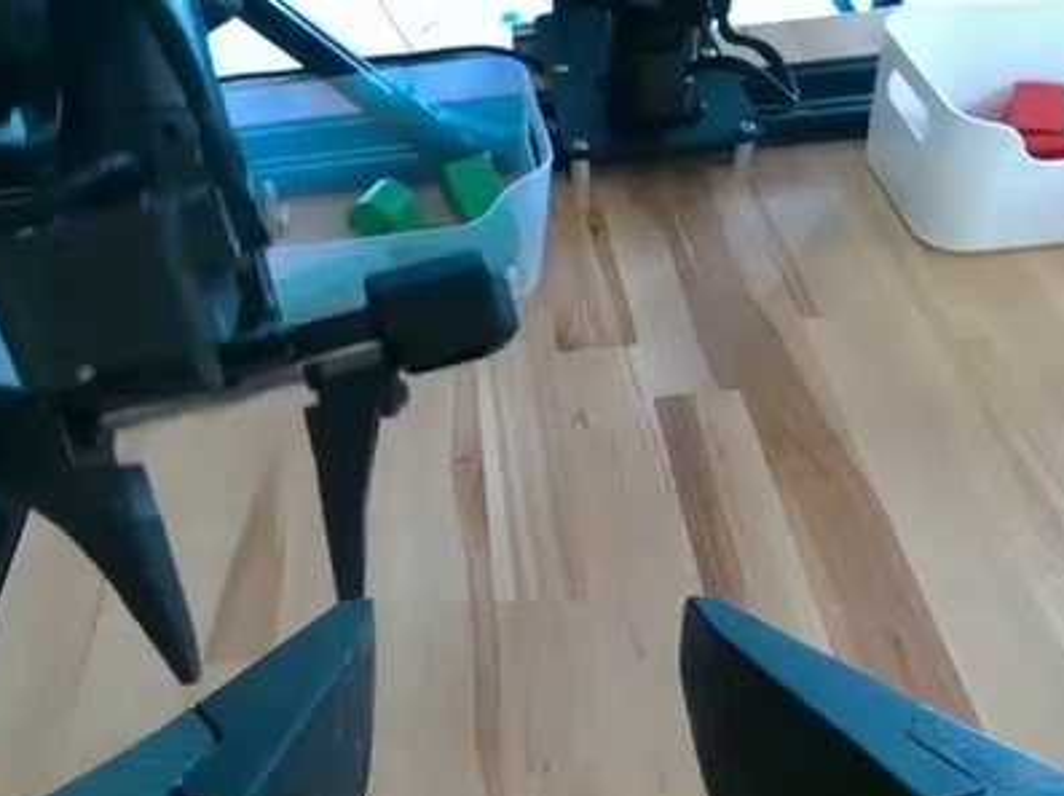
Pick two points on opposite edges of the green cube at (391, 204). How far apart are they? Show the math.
True size: about 4.0 cm
Edges: (352, 211), (416, 201)
Size in the image = sqrt((416 - 352)^2 + (211 - 201)^2) = 65 px
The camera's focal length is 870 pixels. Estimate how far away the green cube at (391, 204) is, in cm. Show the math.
Depth = focal length * true size / size in the image = 870 * 4.0 / 65 = 53.5 cm
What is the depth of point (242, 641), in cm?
36.9
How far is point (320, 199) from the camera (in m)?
0.570
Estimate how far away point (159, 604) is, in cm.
23.7
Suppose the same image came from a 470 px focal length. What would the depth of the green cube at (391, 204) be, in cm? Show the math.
Depth = focal length * true size / size in the image = 470 * 4.0 / 65 = 28.9 cm
